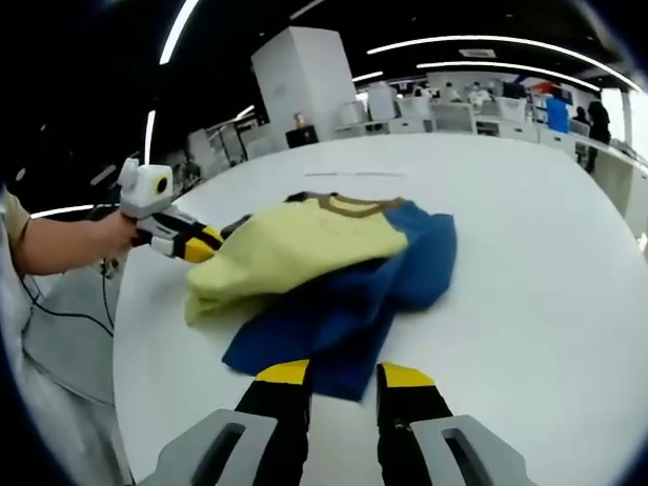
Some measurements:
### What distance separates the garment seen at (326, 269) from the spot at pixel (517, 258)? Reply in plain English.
The distance separating the garment seen at (326, 269) and the spot at pixel (517, 258) is roughly 7 in.

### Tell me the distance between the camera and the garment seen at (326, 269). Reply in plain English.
The garment seen at (326, 269) has a depth from the camera of 6 in.

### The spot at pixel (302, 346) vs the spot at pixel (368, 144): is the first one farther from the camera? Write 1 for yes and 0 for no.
0

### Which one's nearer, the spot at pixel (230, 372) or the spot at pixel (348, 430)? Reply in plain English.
Of the spot at pixel (230, 372) and the spot at pixel (348, 430), nearest the camera position is the spot at pixel (348, 430).

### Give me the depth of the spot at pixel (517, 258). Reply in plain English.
From the viewpoint of this photo, the spot at pixel (517, 258) is 6 in away.

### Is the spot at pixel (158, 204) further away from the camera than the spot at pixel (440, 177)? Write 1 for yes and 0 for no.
0

